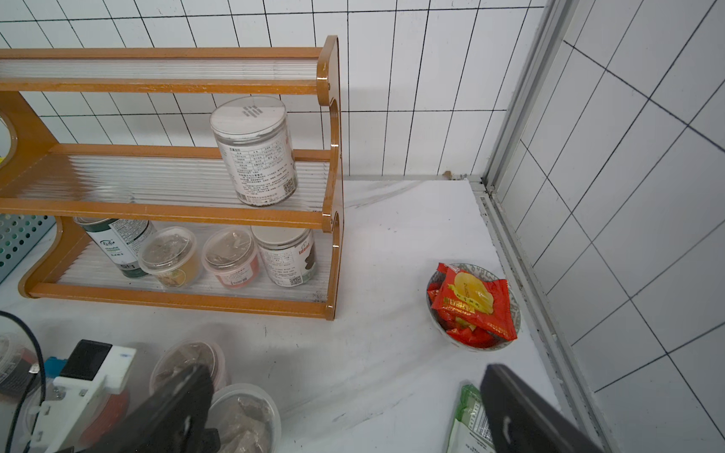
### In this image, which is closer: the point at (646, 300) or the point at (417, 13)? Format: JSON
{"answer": "point at (646, 300)"}

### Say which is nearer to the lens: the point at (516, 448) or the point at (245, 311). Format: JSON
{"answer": "point at (516, 448)"}

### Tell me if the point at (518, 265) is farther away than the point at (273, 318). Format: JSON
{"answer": true}

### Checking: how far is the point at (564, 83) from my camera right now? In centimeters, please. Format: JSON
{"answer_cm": 46.0}

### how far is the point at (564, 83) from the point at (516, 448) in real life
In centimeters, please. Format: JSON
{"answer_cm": 53.8}

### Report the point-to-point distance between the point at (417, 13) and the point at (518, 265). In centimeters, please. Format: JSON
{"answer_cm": 43.7}

